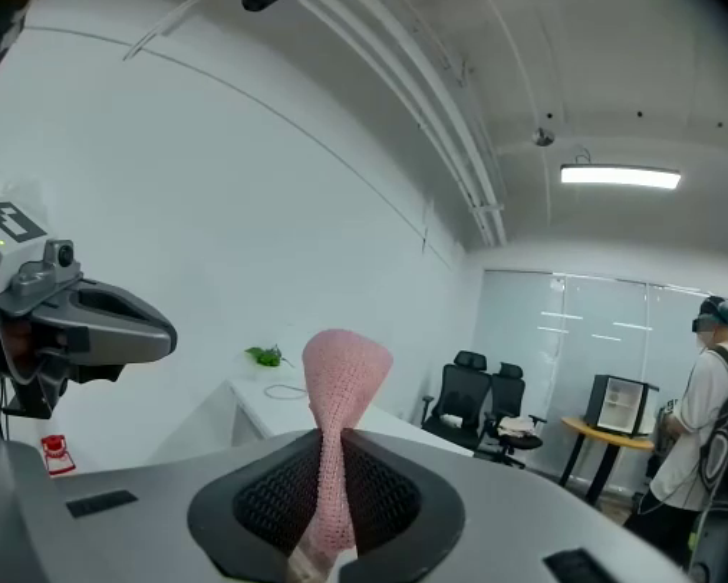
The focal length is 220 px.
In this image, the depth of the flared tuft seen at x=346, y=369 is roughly 0.4 feet.
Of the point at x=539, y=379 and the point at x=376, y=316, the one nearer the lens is the point at x=376, y=316.
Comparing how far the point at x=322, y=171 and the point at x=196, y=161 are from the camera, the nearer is the point at x=196, y=161.
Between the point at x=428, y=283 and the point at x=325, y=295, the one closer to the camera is the point at x=325, y=295.
